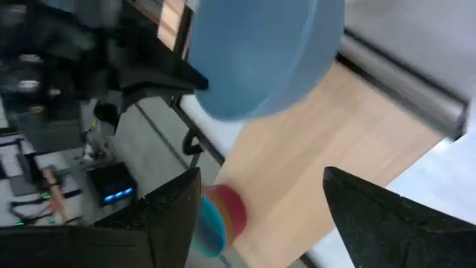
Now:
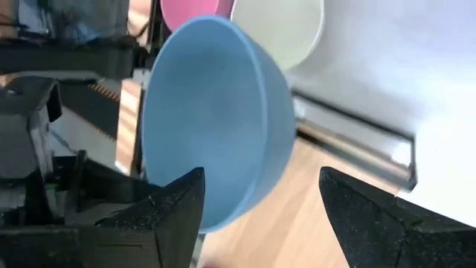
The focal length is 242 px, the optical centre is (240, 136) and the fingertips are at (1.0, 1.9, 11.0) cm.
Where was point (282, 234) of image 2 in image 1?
[302, 167]
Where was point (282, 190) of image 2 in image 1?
[309, 121]
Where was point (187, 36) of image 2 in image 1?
out of view
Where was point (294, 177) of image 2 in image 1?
[325, 110]
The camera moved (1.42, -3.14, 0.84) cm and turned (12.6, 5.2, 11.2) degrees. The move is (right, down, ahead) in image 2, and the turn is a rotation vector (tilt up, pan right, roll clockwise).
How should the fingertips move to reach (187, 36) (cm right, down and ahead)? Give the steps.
Same point in image 1: out of view, so can't triangulate
Estimated depth: about 18.2 cm
Right of the camera = (x - centre x) * depth / focal length = (187 - 240) * 18.2 / 242 = -4.0 cm
Down from the camera = (y - centre y) * depth / focal length = (36 - 136) * 18.2 / 242 = -7.5 cm
Offset = (right, down, depth) - fingertips = (-4.0, -7.5, 18.2) - (1.0, 1.9, 11.0) = (-5.0, -9.4, 7.2) cm
If I closed now, would that point be between the fingertips? no
